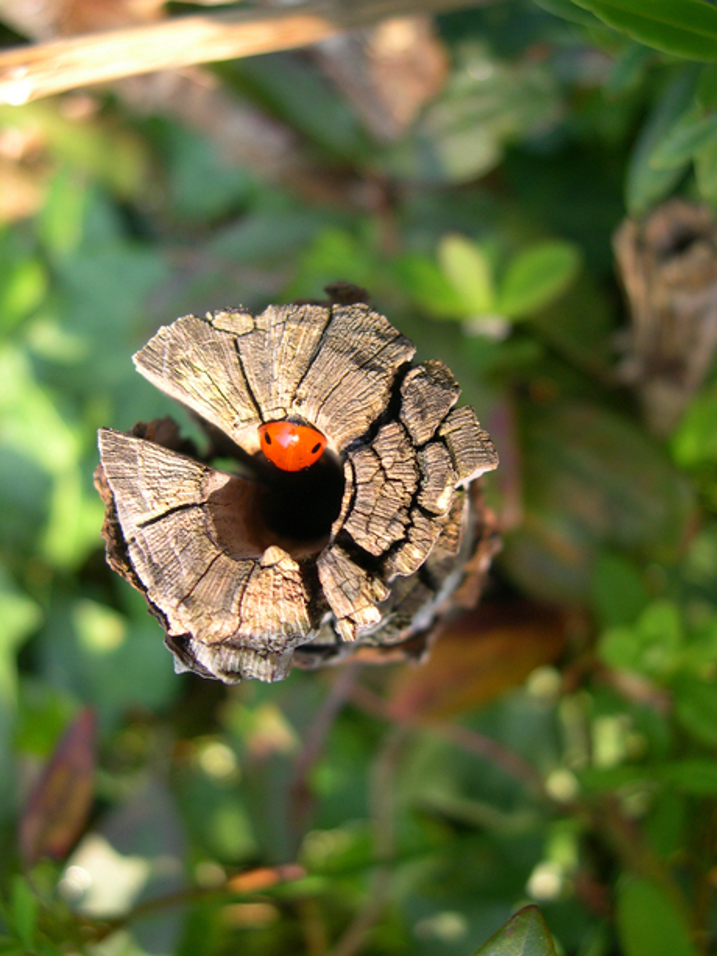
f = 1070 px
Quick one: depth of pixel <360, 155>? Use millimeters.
180
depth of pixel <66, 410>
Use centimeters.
19.4
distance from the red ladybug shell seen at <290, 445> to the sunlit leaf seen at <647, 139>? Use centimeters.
7.2
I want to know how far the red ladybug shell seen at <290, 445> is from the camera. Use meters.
0.089
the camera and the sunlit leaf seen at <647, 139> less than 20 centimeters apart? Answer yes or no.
Yes.
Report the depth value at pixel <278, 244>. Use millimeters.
188
